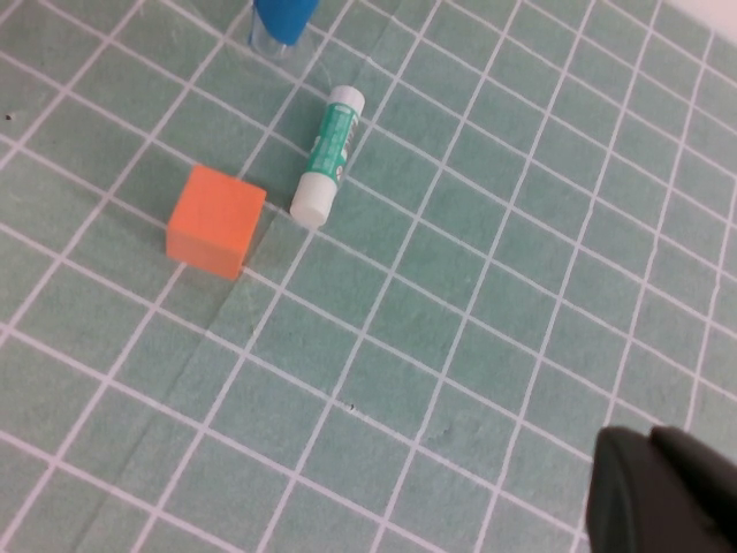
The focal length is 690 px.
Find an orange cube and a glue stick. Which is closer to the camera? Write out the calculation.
Orange cube: at (219, 207), depth ≈ 32.6 cm
Glue stick: at (311, 204), depth ≈ 36.3 cm
Comparison: 32.6 < 36.3
Closer: orange cube
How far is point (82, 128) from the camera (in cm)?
35.8
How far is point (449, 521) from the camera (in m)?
0.347
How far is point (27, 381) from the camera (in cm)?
31.0
